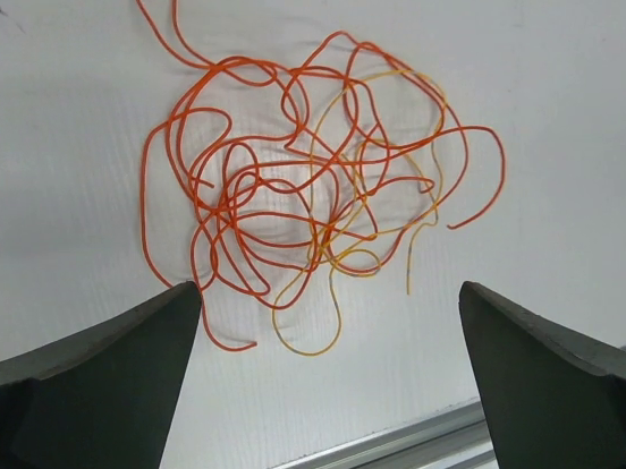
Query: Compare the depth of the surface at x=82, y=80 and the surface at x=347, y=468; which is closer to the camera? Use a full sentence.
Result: Between the surface at x=347, y=468 and the surface at x=82, y=80, the nearer to the camera turns out to be the surface at x=82, y=80.
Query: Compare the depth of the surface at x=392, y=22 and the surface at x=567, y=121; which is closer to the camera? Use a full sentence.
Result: Between the surface at x=567, y=121 and the surface at x=392, y=22, the nearer to the camera turns out to be the surface at x=392, y=22.
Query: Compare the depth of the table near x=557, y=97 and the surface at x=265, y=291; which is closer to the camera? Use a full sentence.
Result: Between the surface at x=265, y=291 and the table near x=557, y=97, the nearer to the camera turns out to be the surface at x=265, y=291.
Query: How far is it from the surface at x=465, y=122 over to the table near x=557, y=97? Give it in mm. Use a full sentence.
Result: The direct distance between the surface at x=465, y=122 and the table near x=557, y=97 works out to 85 millimeters.
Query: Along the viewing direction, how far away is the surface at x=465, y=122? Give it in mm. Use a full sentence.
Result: The surface at x=465, y=122 appears at a camera distance of 297 millimeters.
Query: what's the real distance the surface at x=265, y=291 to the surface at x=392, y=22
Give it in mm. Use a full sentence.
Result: The vector from the surface at x=265, y=291 to the surface at x=392, y=22 has a length of 181 millimeters.
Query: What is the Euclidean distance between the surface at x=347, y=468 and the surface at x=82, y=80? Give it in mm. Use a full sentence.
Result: Going straight from the surface at x=347, y=468 to the surface at x=82, y=80 covers 287 millimeters.
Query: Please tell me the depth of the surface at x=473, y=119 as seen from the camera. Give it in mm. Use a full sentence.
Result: The surface at x=473, y=119 appears at a camera distance of 298 millimeters.
